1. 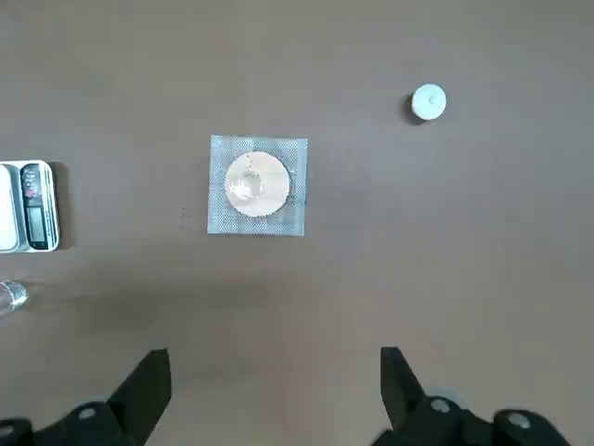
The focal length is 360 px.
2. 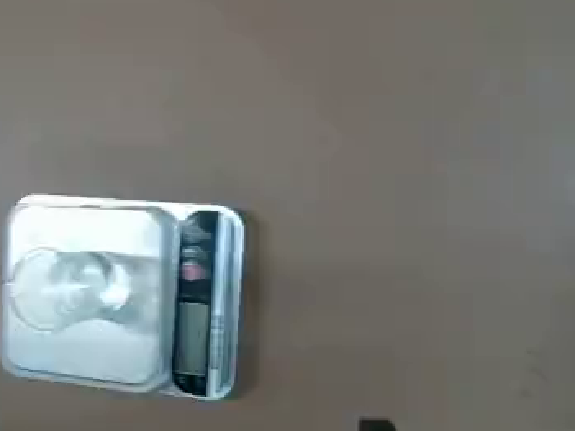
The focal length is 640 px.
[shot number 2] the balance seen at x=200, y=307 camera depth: 481 mm
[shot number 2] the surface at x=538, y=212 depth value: 451 mm
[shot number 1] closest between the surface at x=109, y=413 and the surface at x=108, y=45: the surface at x=109, y=413
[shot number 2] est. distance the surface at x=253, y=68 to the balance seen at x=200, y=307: 192 mm
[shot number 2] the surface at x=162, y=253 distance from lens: 478 mm
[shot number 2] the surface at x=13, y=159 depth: 549 mm
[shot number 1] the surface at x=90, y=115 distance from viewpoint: 585 mm
